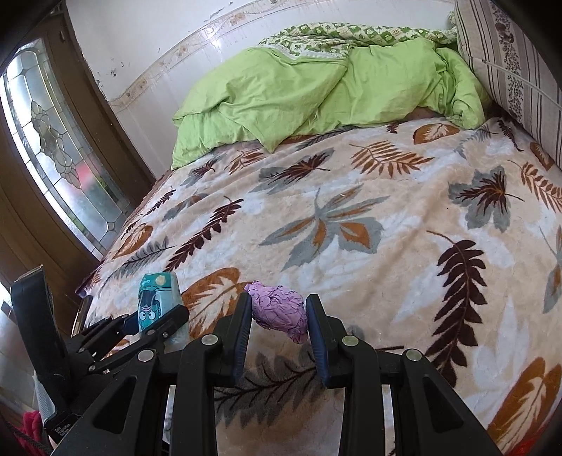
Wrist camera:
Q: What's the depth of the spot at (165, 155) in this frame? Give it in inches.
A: about 42.7 inches
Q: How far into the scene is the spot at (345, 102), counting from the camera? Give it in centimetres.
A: about 46.8 centimetres
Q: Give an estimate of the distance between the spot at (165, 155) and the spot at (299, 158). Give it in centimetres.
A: about 101.6 centimetres
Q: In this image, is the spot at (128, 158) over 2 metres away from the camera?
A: no
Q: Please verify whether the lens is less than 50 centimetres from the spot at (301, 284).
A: yes
